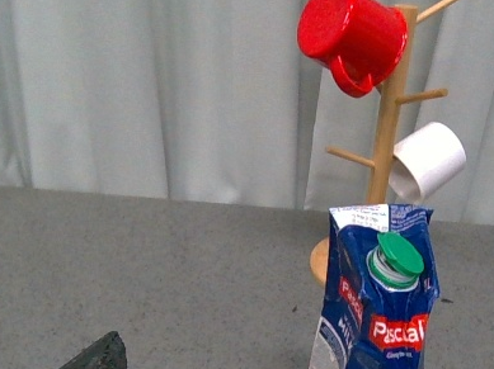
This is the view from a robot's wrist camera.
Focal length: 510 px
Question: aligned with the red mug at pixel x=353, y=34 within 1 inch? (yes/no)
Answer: No

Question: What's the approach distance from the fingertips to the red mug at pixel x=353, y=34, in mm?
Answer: 364 millimeters.

